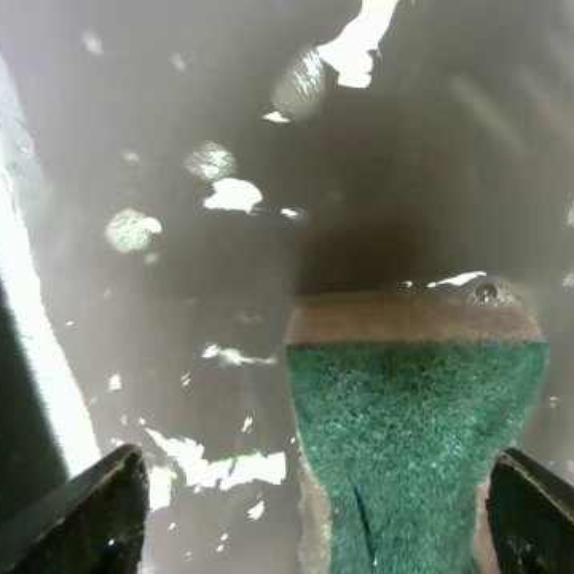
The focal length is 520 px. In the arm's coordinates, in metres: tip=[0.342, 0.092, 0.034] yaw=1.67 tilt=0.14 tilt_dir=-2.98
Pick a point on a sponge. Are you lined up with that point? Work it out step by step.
Sponge: at (418, 369)
Where the gripper would land: (315, 437)
Gap right in the image ≈ 0.020 m
Gap up in the image ≈ 0.016 m
Image right, in the arm's axes = (cos(yaw), sin(yaw)) = (cos(1.67), sin(1.67)) = (-0.099, 0.995)
Image up, in the arm's axes = (-sin(yaw), cos(yaw)) = (-0.995, -0.099)
Move = gap right · image right + gap up · image up = 0.020 · (-0.099, 0.995) + 0.016 · (-0.995, -0.099) = (-0.018, 0.018) m
Target = tip + move = (0.342, 0.092) + (-0.018, 0.018) = (0.324, 0.110) m
Length of the move = √((-0.018)² + 0.018²) = 0.025 m
Lined up (within 0.02 m)? 0.025 ≥ 0.02, so no
